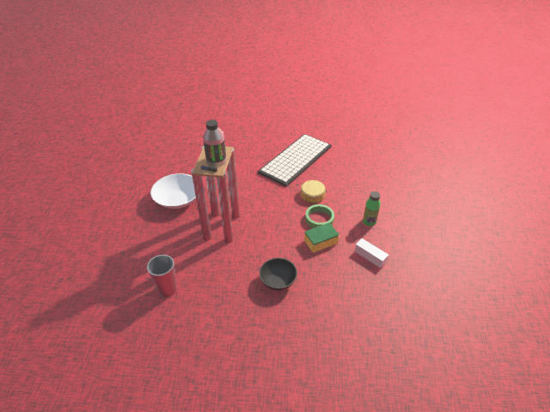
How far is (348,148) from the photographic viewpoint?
1649 mm

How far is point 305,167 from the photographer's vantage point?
1539 mm

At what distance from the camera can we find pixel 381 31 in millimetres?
2503

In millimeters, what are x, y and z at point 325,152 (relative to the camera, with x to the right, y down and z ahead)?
(194, -207, 1622)

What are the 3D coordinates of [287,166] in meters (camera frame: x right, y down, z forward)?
(0.045, -0.143, 1.536)

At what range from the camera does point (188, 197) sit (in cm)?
143.5

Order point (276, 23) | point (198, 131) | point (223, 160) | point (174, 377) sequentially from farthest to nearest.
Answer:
1. point (276, 23)
2. point (198, 131)
3. point (223, 160)
4. point (174, 377)

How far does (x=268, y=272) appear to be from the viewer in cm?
119.5

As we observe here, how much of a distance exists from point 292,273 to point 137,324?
1.414ft

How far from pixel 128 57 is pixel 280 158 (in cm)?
121.5

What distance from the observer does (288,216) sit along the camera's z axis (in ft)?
4.51

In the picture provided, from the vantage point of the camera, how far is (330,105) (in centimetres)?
188.6

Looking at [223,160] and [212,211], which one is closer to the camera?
[223,160]

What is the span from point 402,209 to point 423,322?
0.42m

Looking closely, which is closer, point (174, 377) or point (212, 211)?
point (174, 377)

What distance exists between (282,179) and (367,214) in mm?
334

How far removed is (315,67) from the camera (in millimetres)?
2160

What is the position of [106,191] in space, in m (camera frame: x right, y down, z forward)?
(-0.585, -0.049, 1.466)

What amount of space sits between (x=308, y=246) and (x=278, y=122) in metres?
0.70

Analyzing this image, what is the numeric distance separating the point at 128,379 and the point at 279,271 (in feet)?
1.55

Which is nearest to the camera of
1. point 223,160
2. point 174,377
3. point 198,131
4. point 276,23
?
point 174,377

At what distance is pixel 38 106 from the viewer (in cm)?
188.4
